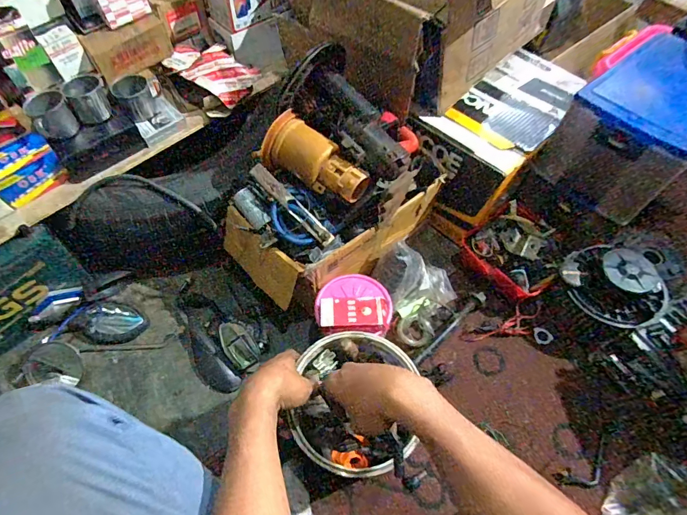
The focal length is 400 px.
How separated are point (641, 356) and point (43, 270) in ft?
3.499

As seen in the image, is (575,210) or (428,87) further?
(575,210)

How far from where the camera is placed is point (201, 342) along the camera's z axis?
0.747m

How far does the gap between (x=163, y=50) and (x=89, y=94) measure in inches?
7.34

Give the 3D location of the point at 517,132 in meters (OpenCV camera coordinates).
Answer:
(0.314, -0.228, 0.769)

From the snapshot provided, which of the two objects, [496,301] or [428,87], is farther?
[496,301]

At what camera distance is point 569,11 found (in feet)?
3.465

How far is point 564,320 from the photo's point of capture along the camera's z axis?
782mm

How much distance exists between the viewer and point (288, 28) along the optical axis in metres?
0.787

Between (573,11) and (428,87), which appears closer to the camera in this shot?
(428,87)

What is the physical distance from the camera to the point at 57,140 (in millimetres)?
655

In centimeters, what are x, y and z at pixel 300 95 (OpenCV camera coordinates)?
(-6.8, -25.1, 61.9)

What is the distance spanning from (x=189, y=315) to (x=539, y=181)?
2.381 feet

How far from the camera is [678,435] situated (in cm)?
68.3

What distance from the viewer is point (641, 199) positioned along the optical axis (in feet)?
2.292

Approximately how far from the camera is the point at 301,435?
0.518 metres

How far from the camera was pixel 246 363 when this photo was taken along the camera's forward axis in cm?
70.8

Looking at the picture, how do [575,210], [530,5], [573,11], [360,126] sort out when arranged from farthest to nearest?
[573,11] > [575,210] > [530,5] > [360,126]

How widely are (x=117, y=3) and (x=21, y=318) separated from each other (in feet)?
2.006

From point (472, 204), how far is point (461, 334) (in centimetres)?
24.7

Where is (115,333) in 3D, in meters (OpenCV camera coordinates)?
(-0.447, 0.150, 0.739)

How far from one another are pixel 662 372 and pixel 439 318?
0.357 meters

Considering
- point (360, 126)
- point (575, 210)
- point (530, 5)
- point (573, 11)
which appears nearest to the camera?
point (360, 126)
